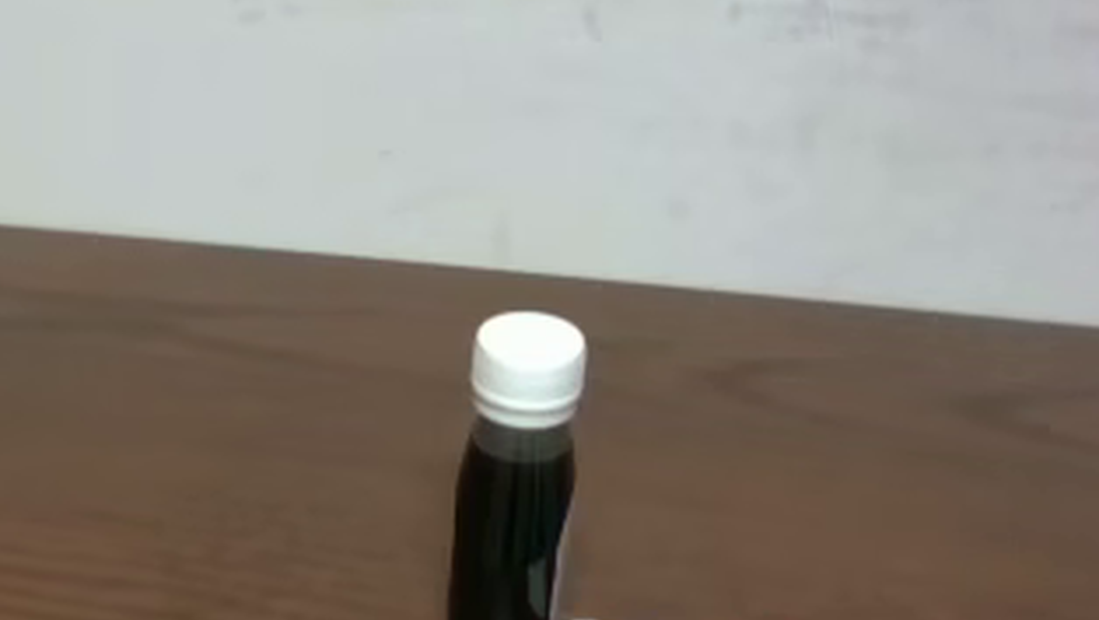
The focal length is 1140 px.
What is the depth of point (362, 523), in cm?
42.2
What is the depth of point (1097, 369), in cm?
53.8
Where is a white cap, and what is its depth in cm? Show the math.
Position in the image: (530, 355)
Endpoints: (528, 313), (528, 425)
Size in pixels = 425 - 313 = 112 px
Actual size ≈ 3.1 cm
Depth = focal length × actual size / size in pixels = 1140 × 3.1 / 112 = 31.6 cm
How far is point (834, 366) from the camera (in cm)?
53.7
